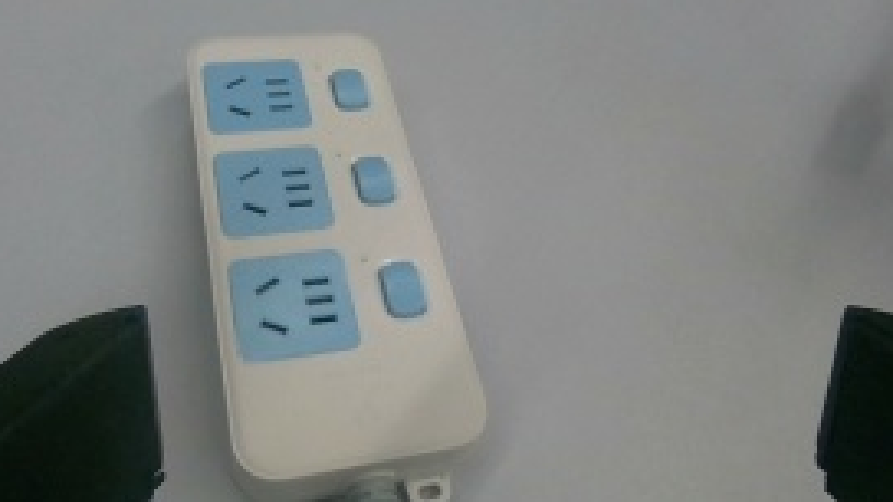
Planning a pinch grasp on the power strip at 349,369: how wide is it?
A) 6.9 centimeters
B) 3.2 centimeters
A)
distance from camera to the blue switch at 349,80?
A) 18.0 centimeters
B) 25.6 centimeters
B)
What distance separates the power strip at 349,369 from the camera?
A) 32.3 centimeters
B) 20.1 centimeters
B)
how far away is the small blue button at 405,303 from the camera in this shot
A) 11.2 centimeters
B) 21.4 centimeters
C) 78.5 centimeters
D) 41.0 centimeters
B)
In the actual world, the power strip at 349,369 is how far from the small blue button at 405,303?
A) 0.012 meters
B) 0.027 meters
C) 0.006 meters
B)
